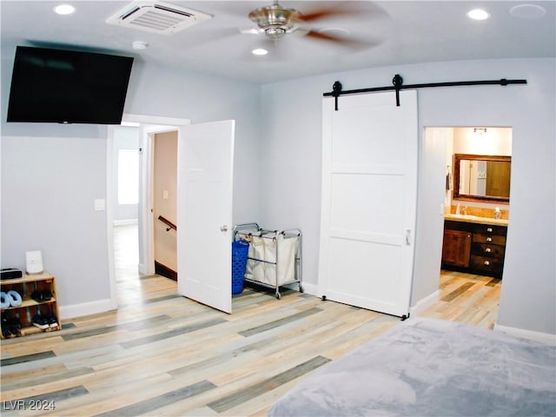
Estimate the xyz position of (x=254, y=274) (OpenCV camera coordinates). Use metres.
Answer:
(-0.29, 0.81, 5.63)

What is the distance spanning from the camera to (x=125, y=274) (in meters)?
6.32

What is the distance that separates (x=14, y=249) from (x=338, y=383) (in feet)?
11.1

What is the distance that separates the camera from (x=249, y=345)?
396 cm

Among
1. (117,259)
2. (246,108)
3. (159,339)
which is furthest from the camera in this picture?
(117,259)

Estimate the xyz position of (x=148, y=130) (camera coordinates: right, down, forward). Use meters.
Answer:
(-1.70, -1.02, 5.99)

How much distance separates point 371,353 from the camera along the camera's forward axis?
2420 millimetres

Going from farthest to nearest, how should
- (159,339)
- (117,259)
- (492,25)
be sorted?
(117,259)
(159,339)
(492,25)

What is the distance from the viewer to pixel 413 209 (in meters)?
4.60

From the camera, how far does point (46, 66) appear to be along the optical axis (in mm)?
3836

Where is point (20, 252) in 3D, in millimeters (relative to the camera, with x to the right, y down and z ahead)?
(-2351, 400, 4176)

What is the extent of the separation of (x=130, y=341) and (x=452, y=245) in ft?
15.9

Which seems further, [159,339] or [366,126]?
[366,126]

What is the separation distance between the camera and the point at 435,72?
443 cm

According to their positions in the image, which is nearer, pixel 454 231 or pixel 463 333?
pixel 463 333

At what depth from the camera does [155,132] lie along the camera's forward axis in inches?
231

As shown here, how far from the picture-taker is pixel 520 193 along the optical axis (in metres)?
4.09

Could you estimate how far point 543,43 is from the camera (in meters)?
3.51

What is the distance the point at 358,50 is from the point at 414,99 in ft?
2.84

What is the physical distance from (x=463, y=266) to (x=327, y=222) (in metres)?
2.75

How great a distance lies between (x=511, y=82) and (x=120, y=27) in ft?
10.8

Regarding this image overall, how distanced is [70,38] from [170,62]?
3.59 ft
